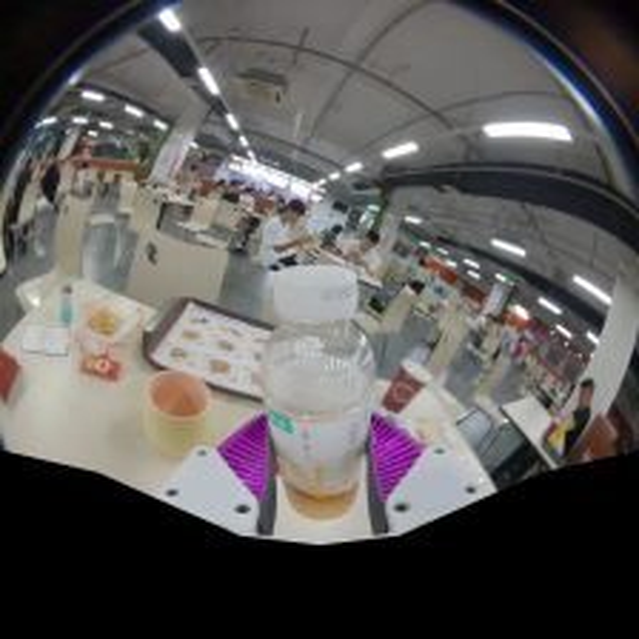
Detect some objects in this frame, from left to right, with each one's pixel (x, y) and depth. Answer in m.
1. beige chair: [126, 192], 2.205 m
2. beige chair: [146, 209], 1.566 m
3. beige chair: [164, 269], 0.699 m
4. yellow cup: [178, 406], 0.304 m
5. beige chair: [201, 218], 3.126 m
6. beige chair: [226, 218], 3.395 m
7. beige chair: [395, 315], 2.093 m
8. red paper cup: [412, 377], 0.549 m
9. beige chair: [440, 360], 1.592 m

